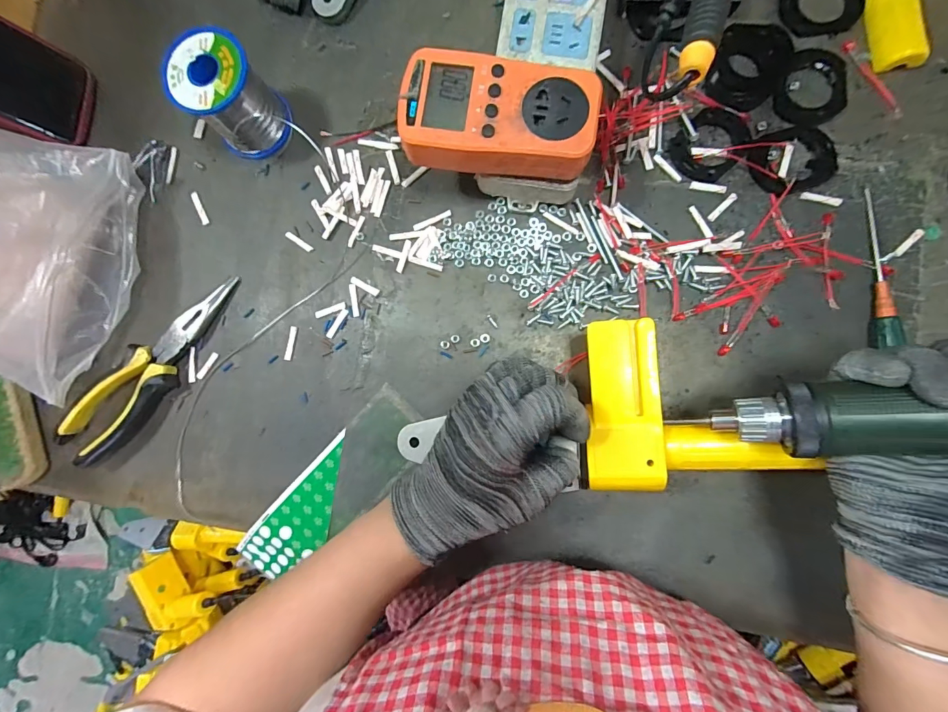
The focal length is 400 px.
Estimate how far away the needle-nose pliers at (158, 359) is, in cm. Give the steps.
Edges: (70, 439), (232, 278)
Physical size parallel to the image plane ≈ 19.2 cm
Apparent size = √((232 − 70)² + (439 − 278)²) = 228 px
Depth = focal length × physical size ÷ apparent size = 400 × 19.2 ÷ 228 = 33.7 cm
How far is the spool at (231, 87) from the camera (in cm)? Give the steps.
Edges: (178, 37), (271, 157)
Physical size parallel to the image plane ≈ 12.3 cm
Apparent size = √((271 − 178)² + (157 − 37)²) = 152 px
Depth = focal length × physical size ÷ apparent size = 400 × 12.3 ÷ 152 = 32.4 cm
